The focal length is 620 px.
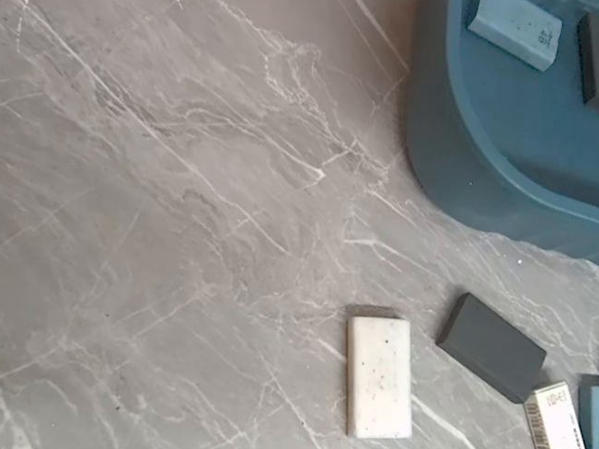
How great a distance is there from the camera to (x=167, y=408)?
8.80 inches

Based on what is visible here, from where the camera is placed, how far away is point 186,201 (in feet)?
0.812

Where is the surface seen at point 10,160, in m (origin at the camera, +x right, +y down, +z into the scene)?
(-0.101, -0.020, 0.236)

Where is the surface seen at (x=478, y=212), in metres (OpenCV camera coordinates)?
(0.073, -0.004, 0.247)

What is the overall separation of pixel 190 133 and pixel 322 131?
55mm

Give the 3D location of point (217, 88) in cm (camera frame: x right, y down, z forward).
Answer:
(-3.2, -5.0, 26.4)

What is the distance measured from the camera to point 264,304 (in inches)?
9.57

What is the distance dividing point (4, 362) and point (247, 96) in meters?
0.132

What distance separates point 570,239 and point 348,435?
4.66 inches

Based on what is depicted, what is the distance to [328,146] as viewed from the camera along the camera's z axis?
0.882ft

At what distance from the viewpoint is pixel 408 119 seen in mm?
266

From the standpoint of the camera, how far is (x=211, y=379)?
0.755 ft

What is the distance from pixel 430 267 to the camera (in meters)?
0.265

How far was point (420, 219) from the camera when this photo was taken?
270mm

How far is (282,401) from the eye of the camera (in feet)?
0.767

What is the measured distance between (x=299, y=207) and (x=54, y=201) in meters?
0.091

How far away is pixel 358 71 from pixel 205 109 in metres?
0.071
